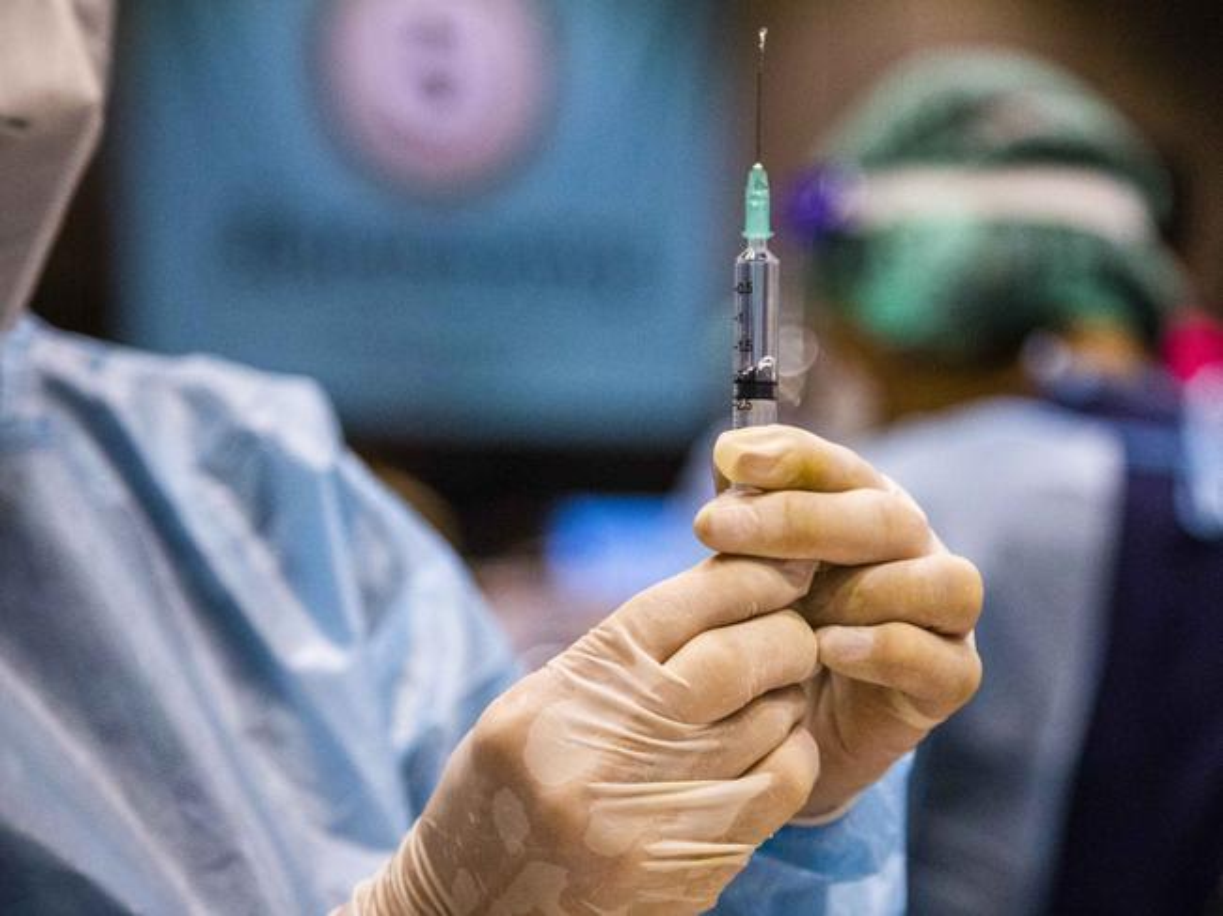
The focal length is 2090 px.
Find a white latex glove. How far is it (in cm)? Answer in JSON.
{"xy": [855, 599], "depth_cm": 58.2}
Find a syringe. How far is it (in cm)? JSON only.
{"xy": [757, 300], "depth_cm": 59.0}
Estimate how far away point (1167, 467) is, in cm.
98.0
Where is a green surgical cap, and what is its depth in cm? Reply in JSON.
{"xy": [994, 243], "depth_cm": 116.2}
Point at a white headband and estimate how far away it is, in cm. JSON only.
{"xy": [1005, 200], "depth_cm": 116.6}
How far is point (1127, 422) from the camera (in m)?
1.03
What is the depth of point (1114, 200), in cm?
117.9
